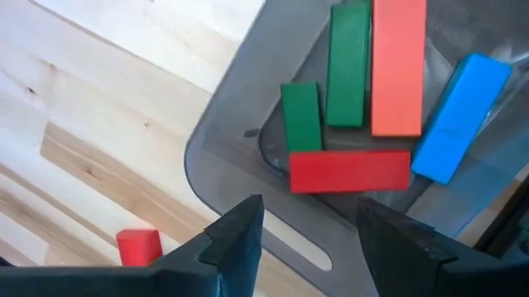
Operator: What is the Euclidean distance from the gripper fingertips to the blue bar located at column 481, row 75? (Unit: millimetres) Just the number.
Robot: 130
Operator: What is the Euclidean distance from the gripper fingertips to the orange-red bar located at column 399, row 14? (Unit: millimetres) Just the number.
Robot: 129
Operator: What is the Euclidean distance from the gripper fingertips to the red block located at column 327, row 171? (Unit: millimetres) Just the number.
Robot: 71
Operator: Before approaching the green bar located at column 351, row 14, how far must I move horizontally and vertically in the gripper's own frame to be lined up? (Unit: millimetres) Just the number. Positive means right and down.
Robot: 30, -78
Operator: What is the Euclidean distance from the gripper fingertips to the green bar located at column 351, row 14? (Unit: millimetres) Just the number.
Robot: 126
